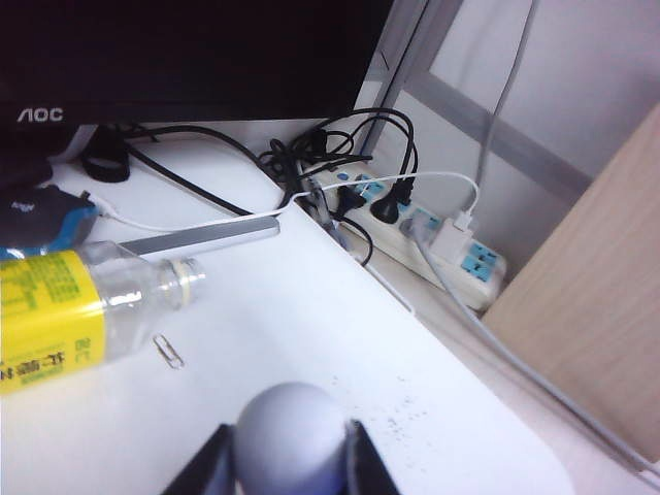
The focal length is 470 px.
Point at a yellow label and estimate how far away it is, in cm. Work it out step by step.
Pixel: (54, 335)
Edge pixels: (52, 254), (52, 375)
Span in the image = 375 - 254 = 121 px
True span: about 6.1 cm
Distance from the camera = focal length * true span / span in the image = 470 * 6.1 / 121 = 23.7 cm
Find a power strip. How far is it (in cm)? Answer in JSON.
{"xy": [477, 270], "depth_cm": 54.6}
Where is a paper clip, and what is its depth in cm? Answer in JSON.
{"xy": [168, 353], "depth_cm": 29.1}
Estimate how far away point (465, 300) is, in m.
0.538
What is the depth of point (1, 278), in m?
0.222
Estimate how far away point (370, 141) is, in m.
0.659
